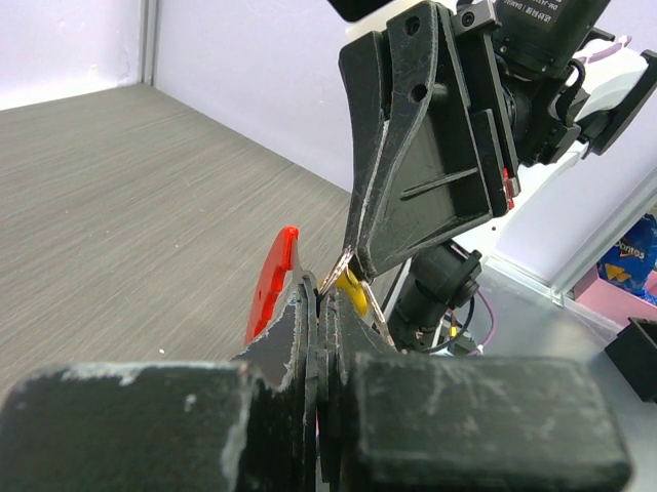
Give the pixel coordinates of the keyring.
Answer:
(271,282)

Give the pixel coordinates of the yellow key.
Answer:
(352, 293)

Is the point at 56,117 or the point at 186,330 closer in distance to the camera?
the point at 186,330

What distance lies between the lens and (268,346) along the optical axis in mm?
88

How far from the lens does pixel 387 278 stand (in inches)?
26.16

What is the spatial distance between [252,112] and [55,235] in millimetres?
497

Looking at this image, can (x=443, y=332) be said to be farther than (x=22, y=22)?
No

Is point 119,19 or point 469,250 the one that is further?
point 119,19

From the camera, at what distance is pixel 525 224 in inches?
30.67

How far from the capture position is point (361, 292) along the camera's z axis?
15.0 centimetres

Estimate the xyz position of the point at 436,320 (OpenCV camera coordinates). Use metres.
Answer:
(0.153, 0.103, 0.575)

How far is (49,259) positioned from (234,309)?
22.5 centimetres

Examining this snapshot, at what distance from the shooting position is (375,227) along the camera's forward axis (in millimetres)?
148

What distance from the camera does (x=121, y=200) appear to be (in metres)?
0.595

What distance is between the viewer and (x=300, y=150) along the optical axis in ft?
2.862

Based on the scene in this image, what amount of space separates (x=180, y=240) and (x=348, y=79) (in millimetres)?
447

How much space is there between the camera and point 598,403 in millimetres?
33

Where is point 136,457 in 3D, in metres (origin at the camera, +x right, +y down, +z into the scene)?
(-0.014, 0.016, 0.030)

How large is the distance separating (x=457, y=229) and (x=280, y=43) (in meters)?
0.733
